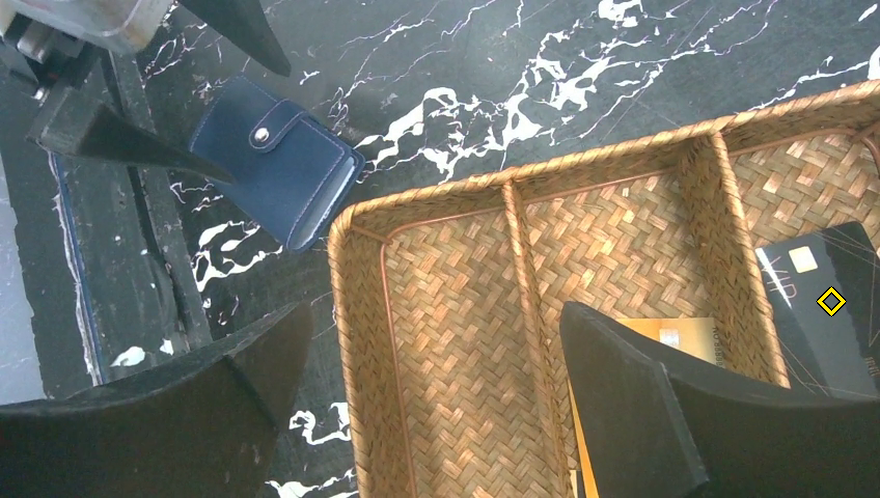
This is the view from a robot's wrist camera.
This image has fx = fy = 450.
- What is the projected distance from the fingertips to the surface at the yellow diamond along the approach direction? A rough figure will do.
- ~3 centimeters
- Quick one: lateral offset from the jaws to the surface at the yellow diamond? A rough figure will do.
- Right: 18 centimeters
